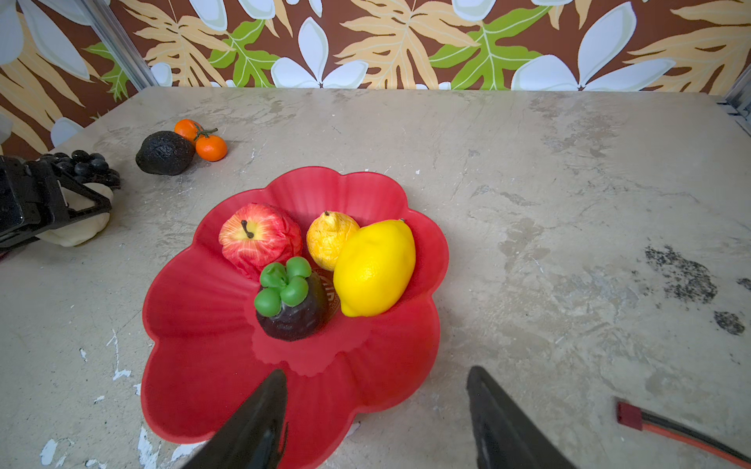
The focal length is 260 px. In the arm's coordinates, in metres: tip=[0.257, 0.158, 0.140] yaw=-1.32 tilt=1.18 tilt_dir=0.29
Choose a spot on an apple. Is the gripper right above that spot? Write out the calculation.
Apple: at (259, 235)
Where the gripper would land: (392, 430)
Error right in the picture ≈ -0.105 m
Error up in the picture ≈ 0.128 m
Picture right, in the arm's axes = (cos(yaw), sin(yaw)) = (cos(-1.32), sin(-1.32)) = (0.248, -0.969)
Picture up, in the arm's axes = (-sin(yaw), cos(yaw)) = (0.969, 0.248)
Move = error right × picture right + error up × picture up = -0.105 × (0.248, -0.969) + 0.128 × (0.969, 0.248) = (0.098, 0.133) m
Goal = tip + move = (0.257, 0.158) + (0.098, 0.133) = (0.355, 0.291) m
Length of the move = √(0.098² + 0.133²) = 0.165 m
Lined up (within 0.02 m)? 0.165 ≥ 0.02, so no
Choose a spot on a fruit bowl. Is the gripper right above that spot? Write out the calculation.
Fruit bowl: at (358, 367)
Where the gripper would land: (392, 430)
Error right in the picture ≈ -0.023 m
Error up in the picture ≈ 0.038 m
Picture right, in the arm's axes = (cos(yaw), sin(yaw)) = (cos(-1.32), sin(-1.32)) = (0.248, -0.969)
Picture up, in the arm's axes = (-sin(yaw), cos(yaw)) = (0.969, 0.248)
Move = error right × picture right + error up × picture up = -0.023 × (0.248, -0.969) + 0.038 × (0.969, 0.248) = (0.031, 0.032) m
Goal = tip + move = (0.257, 0.158) + (0.031, 0.032) = (0.288, 0.190) m
Length of the move = √(0.031² + 0.032²) = 0.045 m
Lined up (within 0.02 m)? 0.045 ≥ 0.02, so no
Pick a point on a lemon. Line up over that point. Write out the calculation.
Lemon: at (374, 269)
Where the gripper would land: (392, 430)
Error right in the picture ≈ -0.005 m
Error up in the picture ≈ 0.090 m
Picture right, in the arm's axes = (cos(yaw), sin(yaw)) = (cos(-1.32), sin(-1.32)) = (0.248, -0.969)
Picture up, in the arm's axes = (-sin(yaw), cos(yaw)) = (0.969, 0.248)
Move = error right × picture right + error up × picture up = -0.005 × (0.248, -0.969) + 0.090 × (0.969, 0.248) = (0.086, 0.027) m
Goal = tip + move = (0.257, 0.158) + (0.086, 0.027) = (0.343, 0.185) m
Length of the move = √(0.086² + 0.027²) = 0.090 m
Lined up before moving (within 0.02 m)? 0.090 ≥ 0.02, so no
